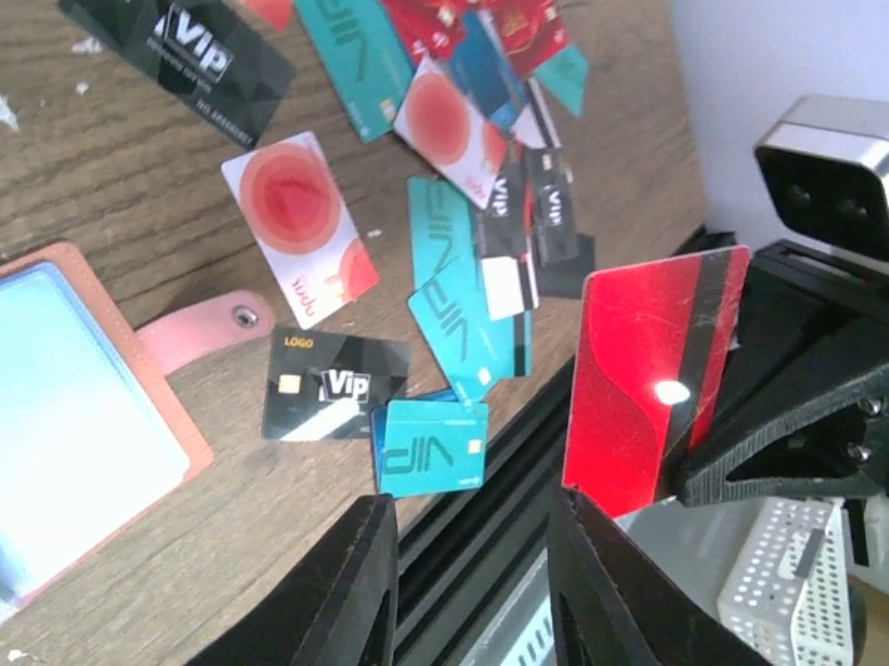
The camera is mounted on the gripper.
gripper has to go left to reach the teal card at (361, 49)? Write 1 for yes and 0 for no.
1
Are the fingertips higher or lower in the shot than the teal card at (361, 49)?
In the shot, the fingertips appear lower than the teal card at (361, 49).
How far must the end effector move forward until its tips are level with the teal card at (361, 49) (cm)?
27.2 centimeters.
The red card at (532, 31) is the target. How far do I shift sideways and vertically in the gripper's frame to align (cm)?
Move the gripper 4.4 centimeters right and 8.2 centimeters up.
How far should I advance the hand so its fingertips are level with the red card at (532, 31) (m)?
The red card at (532, 31): 0.404 meters.
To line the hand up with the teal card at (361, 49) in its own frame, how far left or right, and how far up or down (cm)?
It's 6.0 centimeters left and 7.0 centimeters up.
